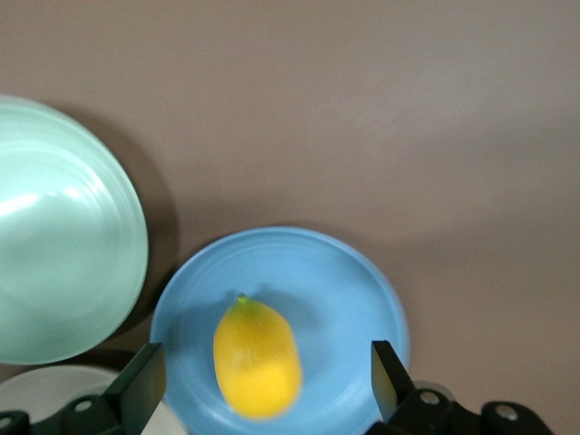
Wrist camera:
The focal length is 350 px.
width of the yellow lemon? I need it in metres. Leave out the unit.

0.06

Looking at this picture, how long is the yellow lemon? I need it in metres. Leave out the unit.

0.09

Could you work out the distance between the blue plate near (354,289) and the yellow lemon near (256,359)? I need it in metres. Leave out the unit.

0.10

